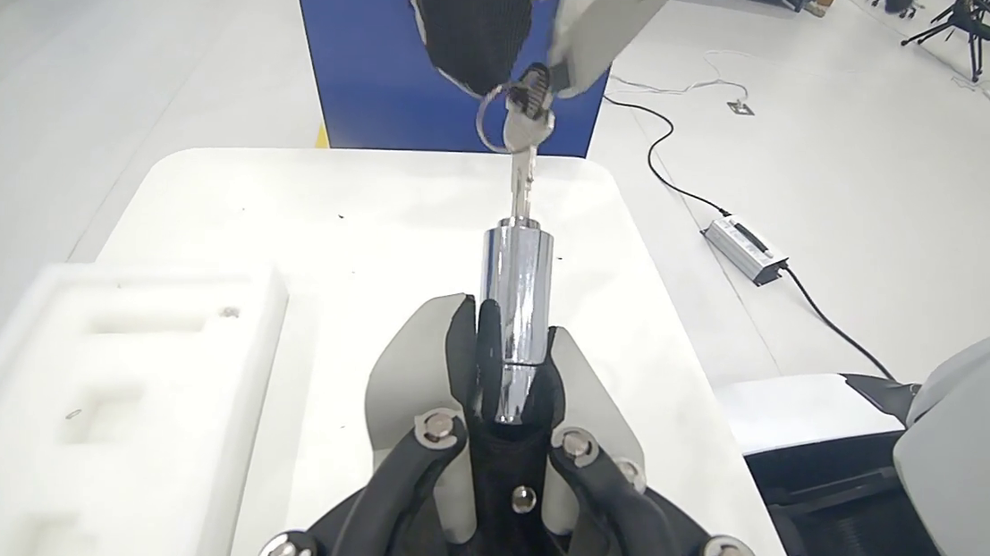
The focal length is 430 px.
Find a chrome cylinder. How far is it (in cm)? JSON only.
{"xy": [516, 252], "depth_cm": 11.1}
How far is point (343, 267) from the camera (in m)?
0.444
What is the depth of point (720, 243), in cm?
149.7
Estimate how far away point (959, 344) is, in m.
1.368
